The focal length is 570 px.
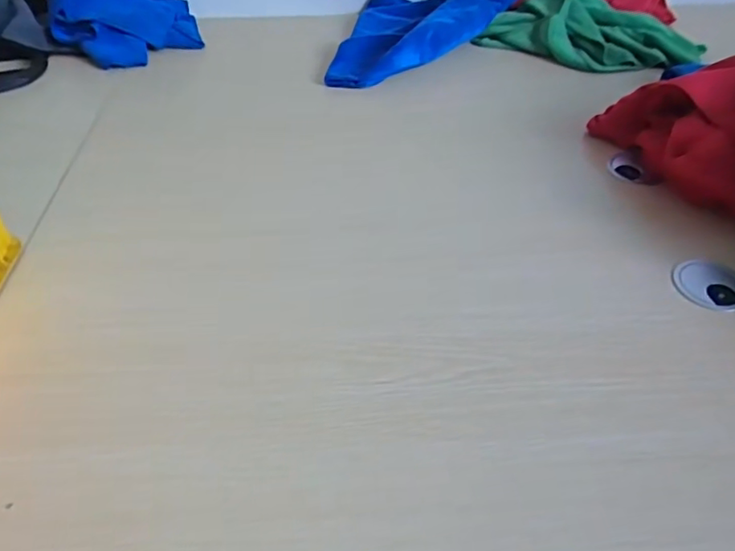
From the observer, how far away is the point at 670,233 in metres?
0.612

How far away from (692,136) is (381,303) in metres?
0.407

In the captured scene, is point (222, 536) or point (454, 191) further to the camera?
point (454, 191)

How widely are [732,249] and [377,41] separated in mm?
625

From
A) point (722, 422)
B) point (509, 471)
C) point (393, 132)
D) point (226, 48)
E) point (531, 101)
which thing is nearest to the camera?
point (509, 471)

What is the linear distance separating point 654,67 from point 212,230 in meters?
0.761

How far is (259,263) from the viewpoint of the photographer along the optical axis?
2.389 ft

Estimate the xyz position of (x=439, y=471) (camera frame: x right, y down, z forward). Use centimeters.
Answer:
(5.4, 14.7, 43.4)

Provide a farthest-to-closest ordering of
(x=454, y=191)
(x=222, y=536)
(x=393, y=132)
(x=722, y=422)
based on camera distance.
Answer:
(x=393, y=132) > (x=454, y=191) > (x=722, y=422) > (x=222, y=536)

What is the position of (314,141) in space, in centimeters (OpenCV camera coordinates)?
(-7.5, -18.9, 80.3)

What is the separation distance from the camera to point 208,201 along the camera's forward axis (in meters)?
0.758

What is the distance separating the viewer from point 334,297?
69.7 cm

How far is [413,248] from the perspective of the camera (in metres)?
0.689

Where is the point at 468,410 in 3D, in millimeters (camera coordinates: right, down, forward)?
(81, 108, 467)

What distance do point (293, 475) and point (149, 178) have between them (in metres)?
0.486

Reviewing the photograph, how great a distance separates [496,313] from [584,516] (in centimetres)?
22.0

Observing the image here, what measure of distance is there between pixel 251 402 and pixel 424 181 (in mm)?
374

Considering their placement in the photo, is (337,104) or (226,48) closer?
(337,104)

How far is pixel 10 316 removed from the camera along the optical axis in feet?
1.817

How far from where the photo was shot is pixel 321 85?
87.8 cm

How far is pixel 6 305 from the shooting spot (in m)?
0.562

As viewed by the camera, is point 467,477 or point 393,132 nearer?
point 467,477

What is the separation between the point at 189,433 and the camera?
46.1 cm
